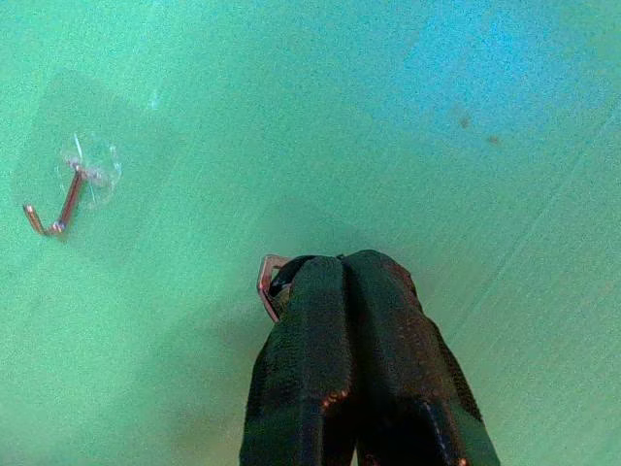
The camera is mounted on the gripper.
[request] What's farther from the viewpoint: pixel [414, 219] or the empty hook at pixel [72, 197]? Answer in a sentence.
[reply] It's the empty hook at pixel [72, 197].
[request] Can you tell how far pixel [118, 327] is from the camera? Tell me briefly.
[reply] 0.141 meters, roughly.
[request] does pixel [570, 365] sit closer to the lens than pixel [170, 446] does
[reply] Yep
